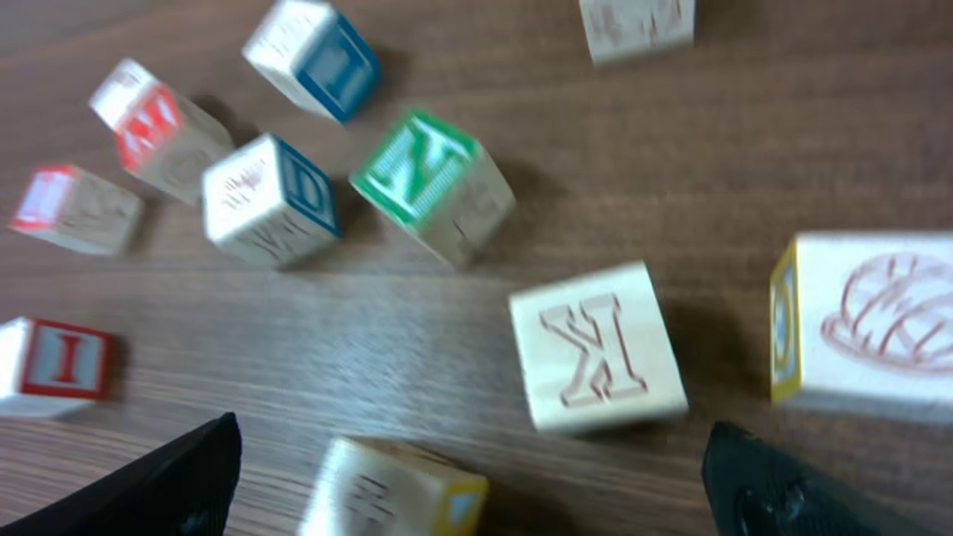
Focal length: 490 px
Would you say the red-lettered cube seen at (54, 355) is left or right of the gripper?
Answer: left
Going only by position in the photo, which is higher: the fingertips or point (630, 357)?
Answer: point (630, 357)
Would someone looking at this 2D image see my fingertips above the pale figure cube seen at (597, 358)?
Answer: no
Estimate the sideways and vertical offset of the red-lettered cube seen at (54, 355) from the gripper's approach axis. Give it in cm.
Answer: 15.8cm left and 3.4cm down
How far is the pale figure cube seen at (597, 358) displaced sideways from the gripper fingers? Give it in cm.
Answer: 2.5cm right
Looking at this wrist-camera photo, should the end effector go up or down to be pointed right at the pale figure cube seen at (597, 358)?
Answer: up
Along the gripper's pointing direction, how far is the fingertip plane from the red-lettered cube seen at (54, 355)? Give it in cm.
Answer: 7.8cm
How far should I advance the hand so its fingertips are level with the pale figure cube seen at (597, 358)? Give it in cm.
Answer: 0.9cm
